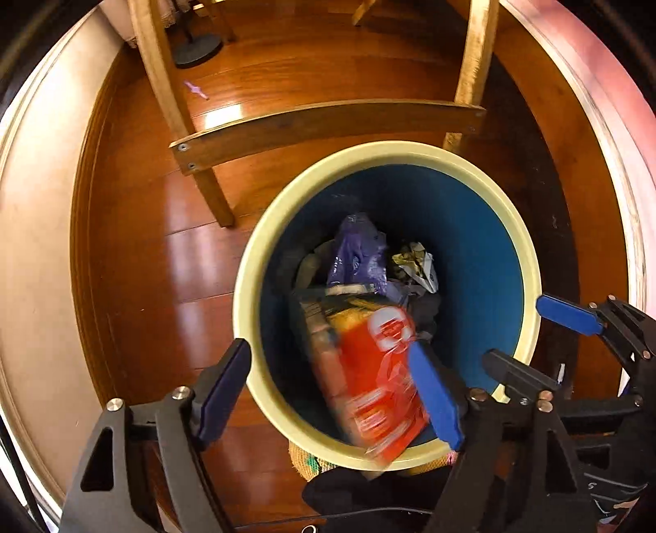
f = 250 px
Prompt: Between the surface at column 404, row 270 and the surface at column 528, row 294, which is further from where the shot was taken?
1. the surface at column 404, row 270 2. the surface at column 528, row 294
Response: 1

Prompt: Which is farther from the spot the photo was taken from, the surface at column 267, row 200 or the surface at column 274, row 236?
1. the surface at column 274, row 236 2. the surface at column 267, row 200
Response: 2

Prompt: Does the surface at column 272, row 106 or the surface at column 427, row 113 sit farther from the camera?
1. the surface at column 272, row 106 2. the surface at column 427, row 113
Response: 1

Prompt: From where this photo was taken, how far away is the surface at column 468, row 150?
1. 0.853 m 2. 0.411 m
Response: 2

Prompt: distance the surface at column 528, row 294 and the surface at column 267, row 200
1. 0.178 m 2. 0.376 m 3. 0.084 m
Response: 2

